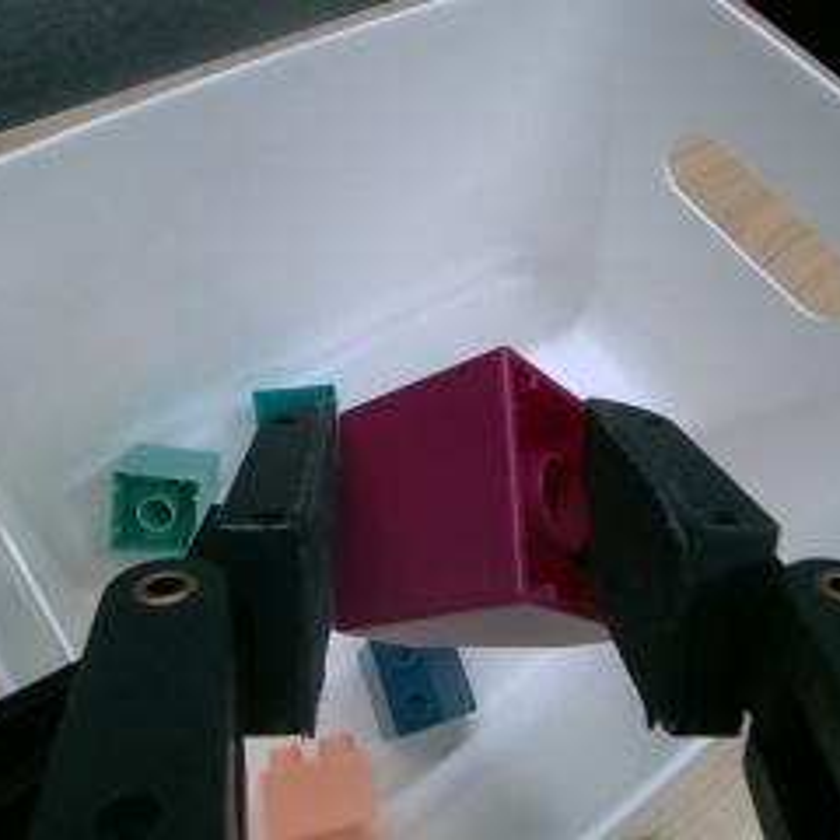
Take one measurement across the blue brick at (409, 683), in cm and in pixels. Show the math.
Physical span: about 3.2 cm
Edges: (373, 694), (464, 667)
Span in the image = sqrt((464 - 373)^2 + (694 - 667)^2) = 95 px
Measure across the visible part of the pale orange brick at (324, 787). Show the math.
Physical span: about 3.3 cm
Edges: (260, 787), (372, 787)
Span in the image = 372 - 260 = 112 px
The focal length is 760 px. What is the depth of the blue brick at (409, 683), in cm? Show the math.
Depth = focal length * physical span / span in the image = 760 * 3.2 / 95 = 25.6 cm
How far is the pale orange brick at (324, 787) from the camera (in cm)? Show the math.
Depth = focal length * physical span / span in the image = 760 * 3.3 / 112 = 22.4 cm
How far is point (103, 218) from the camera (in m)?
0.198
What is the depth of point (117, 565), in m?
0.270
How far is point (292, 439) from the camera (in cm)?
9.3
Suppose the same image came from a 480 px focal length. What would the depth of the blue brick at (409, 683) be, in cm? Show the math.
Depth = focal length * physical span / span in the image = 480 * 3.2 / 95 = 16.2 cm
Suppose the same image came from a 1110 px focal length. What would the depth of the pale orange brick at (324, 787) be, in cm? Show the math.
Depth = focal length * physical span / span in the image = 1110 * 3.3 / 112 = 32.7 cm
